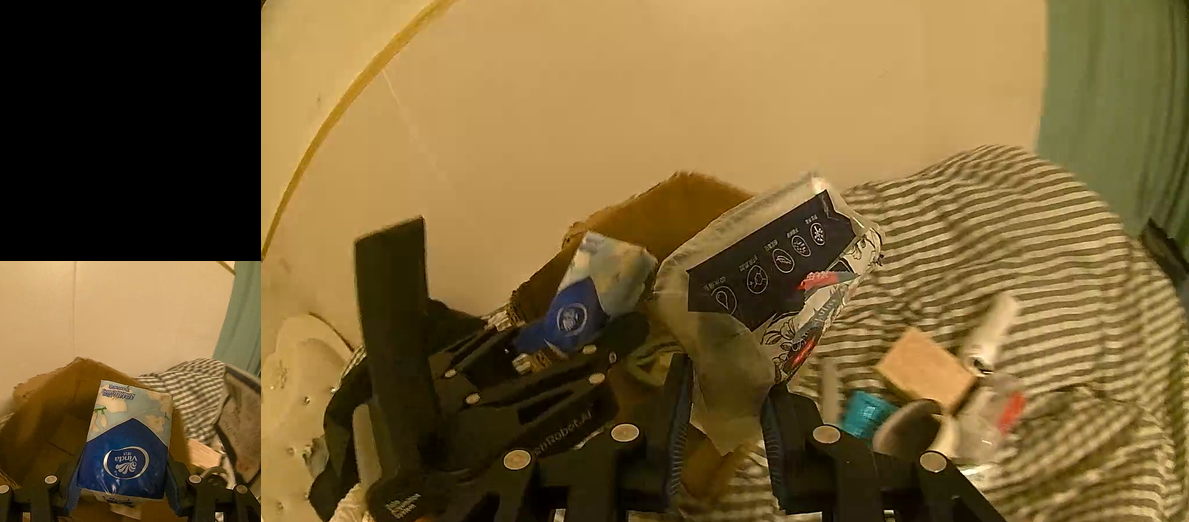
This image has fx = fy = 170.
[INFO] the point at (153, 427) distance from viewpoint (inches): 4
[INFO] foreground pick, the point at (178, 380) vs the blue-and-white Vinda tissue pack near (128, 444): blue-and-white Vinda tissue pack near (128, 444)
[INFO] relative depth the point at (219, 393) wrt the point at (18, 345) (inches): 8
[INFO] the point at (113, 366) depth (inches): 18
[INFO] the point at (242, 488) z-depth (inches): 2
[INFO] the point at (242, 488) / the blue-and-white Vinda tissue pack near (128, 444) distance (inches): 3
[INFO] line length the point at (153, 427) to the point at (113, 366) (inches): 14
